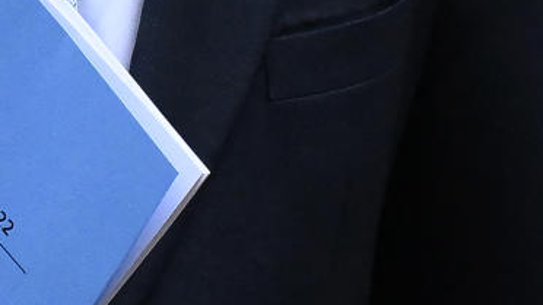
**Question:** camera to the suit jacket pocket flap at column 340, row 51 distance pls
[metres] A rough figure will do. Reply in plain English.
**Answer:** The suit jacket pocket flap at column 340, row 51 appears at a camera distance of 1.46 m.

